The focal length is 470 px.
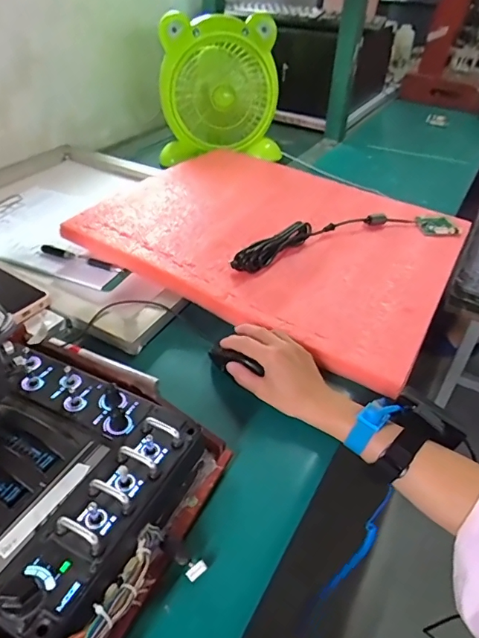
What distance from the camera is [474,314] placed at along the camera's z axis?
106.5 centimetres

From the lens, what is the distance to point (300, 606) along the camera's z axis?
0.626 meters

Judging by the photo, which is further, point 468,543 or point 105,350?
point 105,350

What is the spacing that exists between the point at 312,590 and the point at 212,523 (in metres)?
0.324

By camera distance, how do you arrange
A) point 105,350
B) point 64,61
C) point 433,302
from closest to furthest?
point 105,350 → point 433,302 → point 64,61

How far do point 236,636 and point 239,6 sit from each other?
136.3cm

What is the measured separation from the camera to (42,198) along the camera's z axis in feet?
2.736

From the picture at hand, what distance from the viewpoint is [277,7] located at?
1.210 metres

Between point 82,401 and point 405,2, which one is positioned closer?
point 82,401

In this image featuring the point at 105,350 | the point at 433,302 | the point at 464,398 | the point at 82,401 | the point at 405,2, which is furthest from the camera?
the point at 405,2

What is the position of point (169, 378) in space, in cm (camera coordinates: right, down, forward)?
(-7.9, 6.6, 52.6)

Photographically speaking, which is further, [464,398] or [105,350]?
[464,398]

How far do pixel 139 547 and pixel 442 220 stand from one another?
27.03 inches

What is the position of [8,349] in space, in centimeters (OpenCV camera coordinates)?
(-19.5, 2.6, 39.5)

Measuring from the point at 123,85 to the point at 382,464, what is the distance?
99.4 centimetres

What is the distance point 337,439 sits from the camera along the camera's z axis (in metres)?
0.460

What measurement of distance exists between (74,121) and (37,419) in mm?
808

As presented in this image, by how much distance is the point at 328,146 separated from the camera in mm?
1104

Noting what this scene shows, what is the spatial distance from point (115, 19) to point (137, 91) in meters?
0.145

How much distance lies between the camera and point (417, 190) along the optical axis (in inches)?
45.39

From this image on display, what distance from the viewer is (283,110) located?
50.89 inches

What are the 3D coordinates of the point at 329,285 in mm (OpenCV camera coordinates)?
(123, -46, 638)

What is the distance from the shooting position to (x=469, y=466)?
418 millimetres
